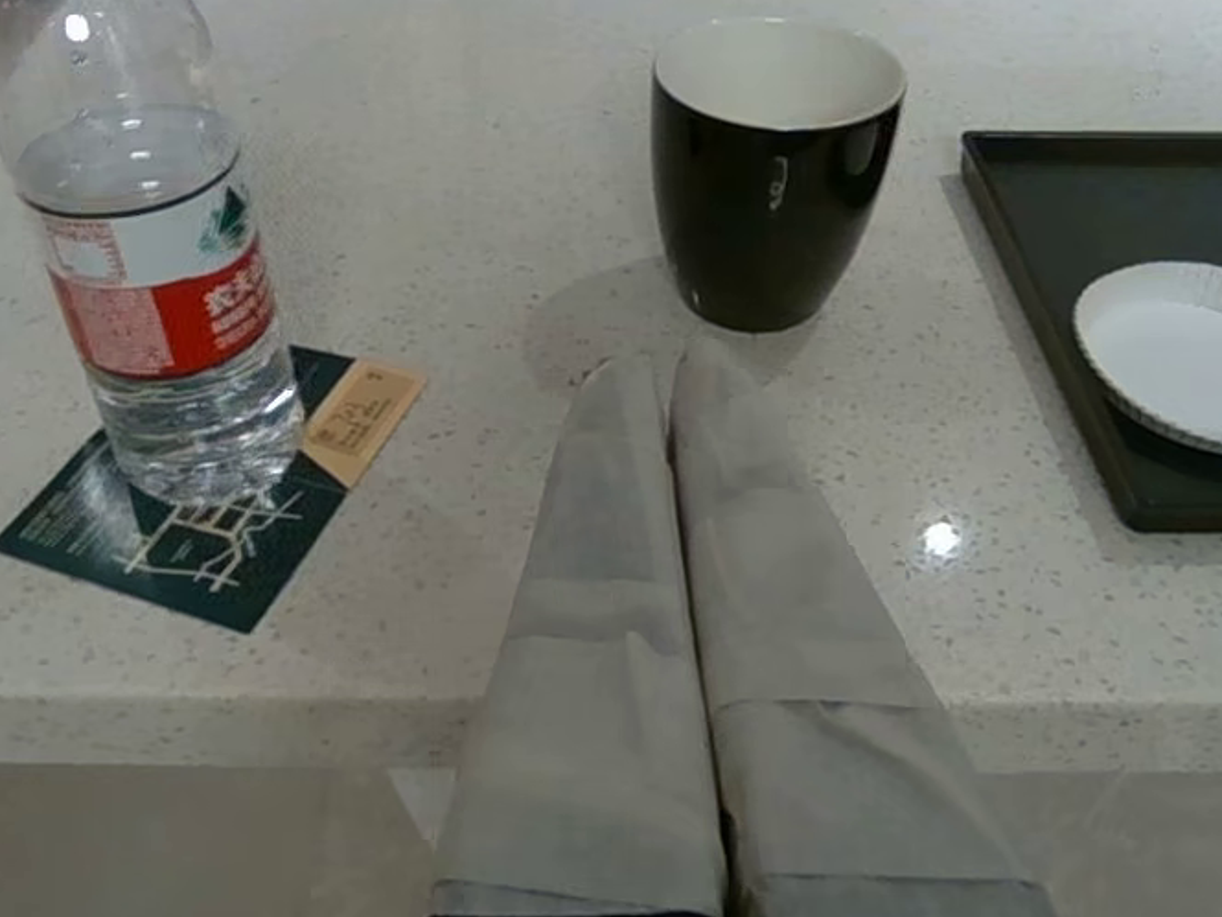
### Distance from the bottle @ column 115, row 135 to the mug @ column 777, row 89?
27.0 cm

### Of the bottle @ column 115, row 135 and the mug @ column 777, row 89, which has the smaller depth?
The bottle

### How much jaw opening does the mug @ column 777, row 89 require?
8.1 cm

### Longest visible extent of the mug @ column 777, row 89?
12.3 cm

